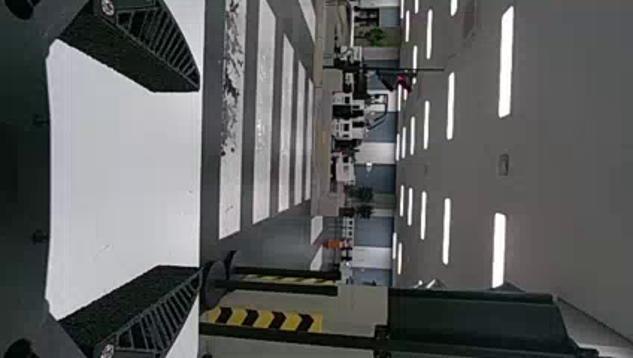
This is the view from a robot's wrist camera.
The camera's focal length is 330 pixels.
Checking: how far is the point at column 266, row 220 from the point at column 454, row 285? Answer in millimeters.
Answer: Looks like 3778 mm.
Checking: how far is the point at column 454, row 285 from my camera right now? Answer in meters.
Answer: It's 5.545 m away.
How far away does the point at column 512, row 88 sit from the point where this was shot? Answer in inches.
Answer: The point at column 512, row 88 sits about 143.5 in away.
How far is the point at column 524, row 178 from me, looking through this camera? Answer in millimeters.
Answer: About 3318 mm from the camera.
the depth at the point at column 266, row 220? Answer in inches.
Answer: Around 139.5 in.
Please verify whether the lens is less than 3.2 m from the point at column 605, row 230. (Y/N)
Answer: Y
